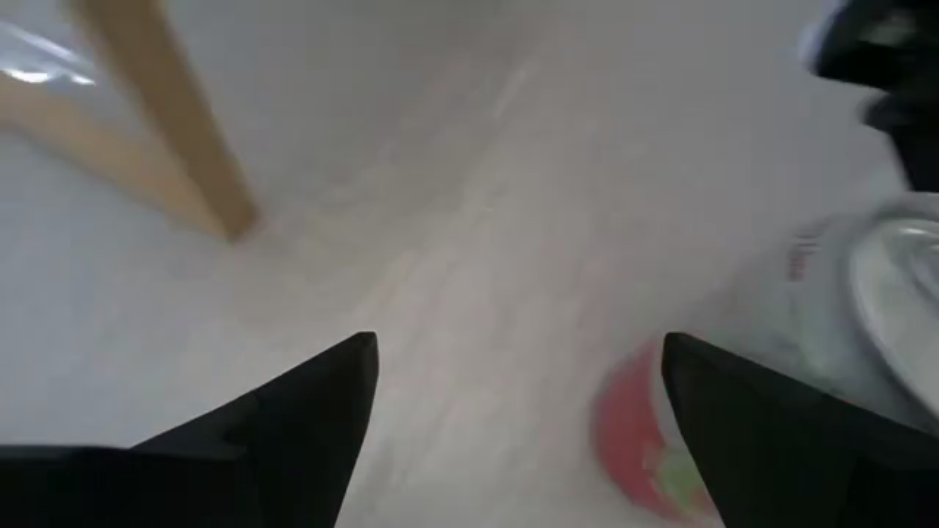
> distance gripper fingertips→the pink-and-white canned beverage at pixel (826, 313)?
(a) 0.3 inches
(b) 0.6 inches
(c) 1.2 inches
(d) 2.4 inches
(d)
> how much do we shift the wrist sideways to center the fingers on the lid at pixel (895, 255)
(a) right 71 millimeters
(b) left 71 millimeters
(a)
